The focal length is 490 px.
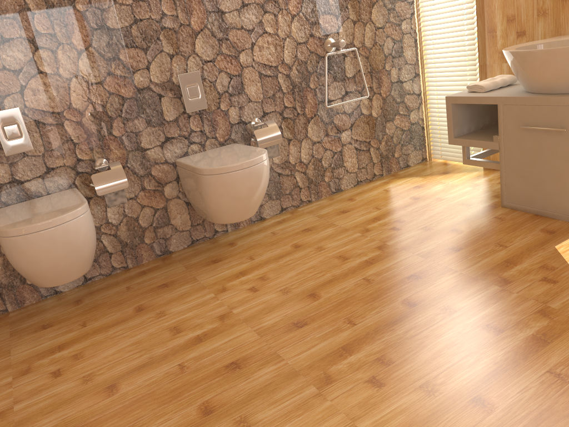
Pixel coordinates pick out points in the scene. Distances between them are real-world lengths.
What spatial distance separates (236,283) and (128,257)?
28.2 inches

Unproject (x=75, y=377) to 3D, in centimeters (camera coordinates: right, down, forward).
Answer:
(-76, 59, 179)

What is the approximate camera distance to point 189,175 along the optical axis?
250 cm

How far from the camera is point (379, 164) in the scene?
3.35 meters

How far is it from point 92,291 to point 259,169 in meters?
1.05

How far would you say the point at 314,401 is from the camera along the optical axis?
1449 mm

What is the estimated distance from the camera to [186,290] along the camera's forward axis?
2.30m

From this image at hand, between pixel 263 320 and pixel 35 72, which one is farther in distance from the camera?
pixel 35 72

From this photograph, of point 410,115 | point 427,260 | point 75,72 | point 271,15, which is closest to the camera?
point 427,260

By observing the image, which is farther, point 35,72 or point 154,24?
point 154,24

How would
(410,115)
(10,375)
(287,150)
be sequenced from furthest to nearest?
(410,115)
(287,150)
(10,375)

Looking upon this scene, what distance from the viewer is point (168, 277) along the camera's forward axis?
2.47 m

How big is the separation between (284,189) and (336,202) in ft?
1.14

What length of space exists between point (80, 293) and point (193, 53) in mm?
1361

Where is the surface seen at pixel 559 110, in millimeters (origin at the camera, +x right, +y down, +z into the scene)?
(1192, -444, 2134)

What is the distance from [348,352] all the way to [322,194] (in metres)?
1.64

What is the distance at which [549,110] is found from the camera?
2174mm

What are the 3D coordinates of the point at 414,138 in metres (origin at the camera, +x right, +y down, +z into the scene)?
(0.91, -0.53, 3.46)

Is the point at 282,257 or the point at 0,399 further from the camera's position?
the point at 282,257

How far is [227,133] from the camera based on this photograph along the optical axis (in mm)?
2764

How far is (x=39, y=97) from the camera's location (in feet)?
7.45

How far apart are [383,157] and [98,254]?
192 cm

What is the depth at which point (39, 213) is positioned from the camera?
2057mm
